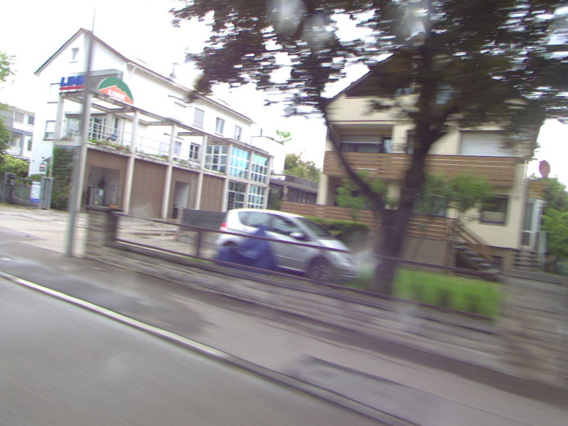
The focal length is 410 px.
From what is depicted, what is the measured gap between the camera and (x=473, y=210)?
1803 cm

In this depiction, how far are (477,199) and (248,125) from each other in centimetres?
2873

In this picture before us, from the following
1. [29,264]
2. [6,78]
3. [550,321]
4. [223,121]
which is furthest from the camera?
[223,121]

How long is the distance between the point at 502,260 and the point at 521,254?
104 inches

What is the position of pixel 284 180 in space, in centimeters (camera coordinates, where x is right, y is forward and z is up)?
(5, 3895, 298)

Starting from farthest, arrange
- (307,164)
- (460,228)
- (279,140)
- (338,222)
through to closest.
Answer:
(307,164) → (279,140) → (338,222) → (460,228)

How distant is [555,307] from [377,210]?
12.0ft

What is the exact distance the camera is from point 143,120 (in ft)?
93.6

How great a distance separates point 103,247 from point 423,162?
21.4 ft

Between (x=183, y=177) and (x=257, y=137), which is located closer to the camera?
(x=183, y=177)

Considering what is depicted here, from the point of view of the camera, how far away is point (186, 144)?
32689 mm

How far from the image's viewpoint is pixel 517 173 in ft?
56.2

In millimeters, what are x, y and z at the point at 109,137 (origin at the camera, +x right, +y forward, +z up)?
(-11283, 25919, 4684)

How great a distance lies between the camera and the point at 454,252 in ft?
50.9

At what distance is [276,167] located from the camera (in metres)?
42.8

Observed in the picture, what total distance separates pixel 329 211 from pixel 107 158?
13168 millimetres

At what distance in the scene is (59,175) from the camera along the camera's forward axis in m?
22.3

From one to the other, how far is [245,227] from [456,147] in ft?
39.3

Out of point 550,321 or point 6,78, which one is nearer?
point 550,321

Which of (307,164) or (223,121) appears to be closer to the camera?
(223,121)

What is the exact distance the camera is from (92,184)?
25034 millimetres

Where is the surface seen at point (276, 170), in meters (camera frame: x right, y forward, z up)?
(-0.86, 42.84, 4.30)

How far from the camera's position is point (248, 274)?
22.0 feet
